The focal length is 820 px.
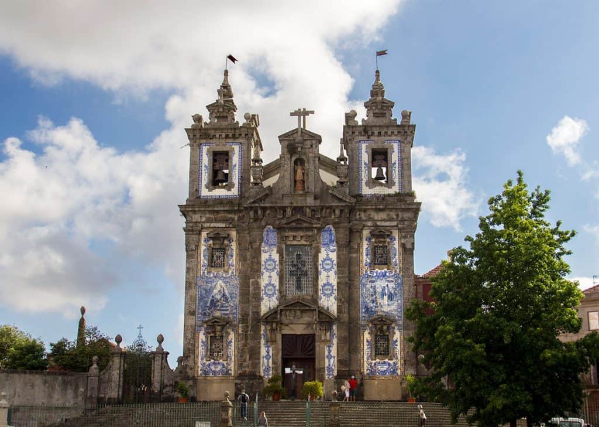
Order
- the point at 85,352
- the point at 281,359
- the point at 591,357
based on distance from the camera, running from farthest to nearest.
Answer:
the point at 85,352 > the point at 281,359 > the point at 591,357

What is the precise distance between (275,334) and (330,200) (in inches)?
265

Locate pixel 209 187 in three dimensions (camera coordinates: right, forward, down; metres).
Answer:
(-4.37, 39.56, -1.24)

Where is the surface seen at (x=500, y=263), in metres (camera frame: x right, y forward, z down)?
(6.08, 24.78, 1.52)

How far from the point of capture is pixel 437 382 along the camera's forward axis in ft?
86.0

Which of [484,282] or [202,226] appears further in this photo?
[202,226]

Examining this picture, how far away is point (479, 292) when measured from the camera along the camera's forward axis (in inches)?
999

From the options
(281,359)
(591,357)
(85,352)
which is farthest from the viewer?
(85,352)

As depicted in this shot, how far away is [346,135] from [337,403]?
14874 millimetres

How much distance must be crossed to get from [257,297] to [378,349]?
19.5ft

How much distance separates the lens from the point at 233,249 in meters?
38.4

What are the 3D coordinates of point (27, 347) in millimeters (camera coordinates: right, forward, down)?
(-15620, 47062, 7701)

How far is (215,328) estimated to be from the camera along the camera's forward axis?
122ft

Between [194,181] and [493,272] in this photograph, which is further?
[194,181]

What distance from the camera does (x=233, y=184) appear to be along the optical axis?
130 feet

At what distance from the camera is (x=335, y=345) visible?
120 feet

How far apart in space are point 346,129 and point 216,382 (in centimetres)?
1348

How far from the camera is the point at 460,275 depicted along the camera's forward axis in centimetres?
2588

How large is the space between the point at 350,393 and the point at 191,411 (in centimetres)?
815

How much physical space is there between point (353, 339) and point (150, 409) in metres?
9.99

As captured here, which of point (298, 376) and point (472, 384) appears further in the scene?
point (298, 376)

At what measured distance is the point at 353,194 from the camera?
127 ft

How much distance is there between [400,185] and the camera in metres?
38.8
